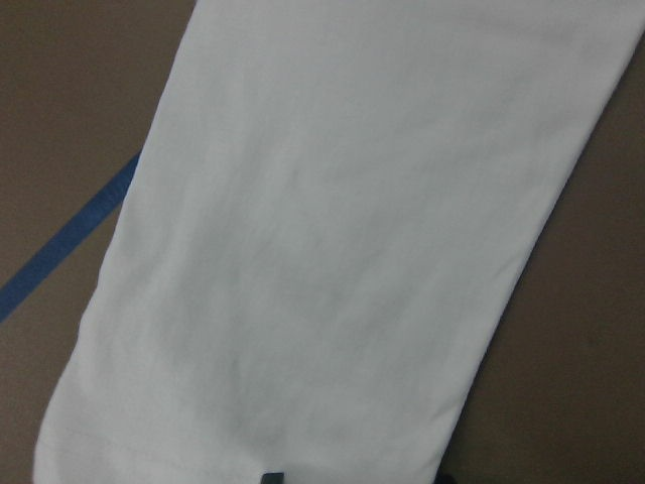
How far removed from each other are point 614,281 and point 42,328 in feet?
0.648

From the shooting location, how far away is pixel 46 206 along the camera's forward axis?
17.8 centimetres

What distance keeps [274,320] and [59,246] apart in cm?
8.6

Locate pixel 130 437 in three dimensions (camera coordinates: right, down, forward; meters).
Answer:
(-0.064, 0.064, 0.157)

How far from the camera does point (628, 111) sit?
16.4 cm

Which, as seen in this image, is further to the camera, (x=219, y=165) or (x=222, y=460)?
(x=219, y=165)

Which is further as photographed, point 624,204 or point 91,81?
point 91,81

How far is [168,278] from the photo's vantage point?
0.167 metres

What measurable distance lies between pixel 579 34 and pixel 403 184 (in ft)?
0.282

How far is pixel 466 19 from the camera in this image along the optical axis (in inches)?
6.93

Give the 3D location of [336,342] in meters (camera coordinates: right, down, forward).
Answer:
(0.004, 0.033, 0.157)

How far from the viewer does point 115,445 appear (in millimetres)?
157

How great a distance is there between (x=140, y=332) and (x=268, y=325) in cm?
4.6

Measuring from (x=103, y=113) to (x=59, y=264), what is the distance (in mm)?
61

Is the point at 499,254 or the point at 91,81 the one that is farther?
the point at 91,81

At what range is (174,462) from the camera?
0.154m

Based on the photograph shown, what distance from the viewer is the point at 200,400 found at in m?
0.157

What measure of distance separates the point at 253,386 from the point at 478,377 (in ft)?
0.241

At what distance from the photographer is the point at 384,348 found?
15.5 centimetres

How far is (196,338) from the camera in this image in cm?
16.2

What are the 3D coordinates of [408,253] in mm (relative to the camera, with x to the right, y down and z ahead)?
(29, 3, 161)
